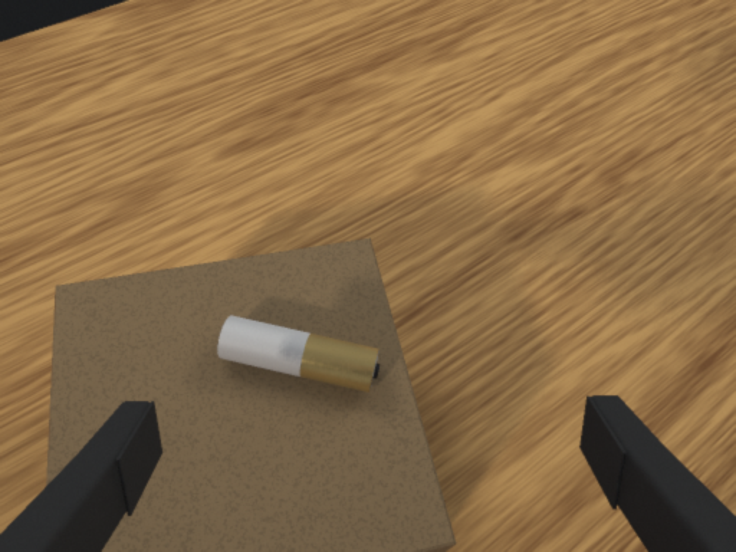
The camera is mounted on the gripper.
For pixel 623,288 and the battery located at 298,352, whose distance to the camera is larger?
pixel 623,288
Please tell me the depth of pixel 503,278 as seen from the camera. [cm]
about 31 cm
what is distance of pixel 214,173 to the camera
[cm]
about 34 cm
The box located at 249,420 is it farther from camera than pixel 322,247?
no
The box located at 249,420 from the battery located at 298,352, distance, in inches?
about 1 in
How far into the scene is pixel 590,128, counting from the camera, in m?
about 0.38 m
